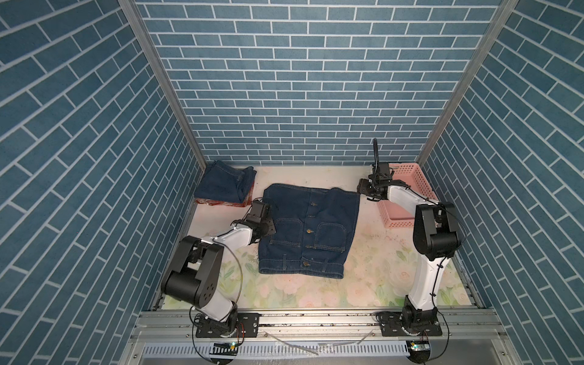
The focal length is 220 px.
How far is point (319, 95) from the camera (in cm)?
96.4
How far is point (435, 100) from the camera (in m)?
0.986
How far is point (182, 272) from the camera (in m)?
0.468
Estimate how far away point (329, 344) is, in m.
0.719
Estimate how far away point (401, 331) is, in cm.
73.9
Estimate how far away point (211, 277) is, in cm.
47.3
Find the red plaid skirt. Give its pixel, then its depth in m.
(242, 204), 1.051 m
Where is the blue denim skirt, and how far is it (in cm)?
(220, 182), 106.0 cm
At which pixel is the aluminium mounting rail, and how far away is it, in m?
(150, 327), 0.762 m
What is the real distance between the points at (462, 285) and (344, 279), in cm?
44.5
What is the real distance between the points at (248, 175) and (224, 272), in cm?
47.0
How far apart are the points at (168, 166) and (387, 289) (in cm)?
100.9
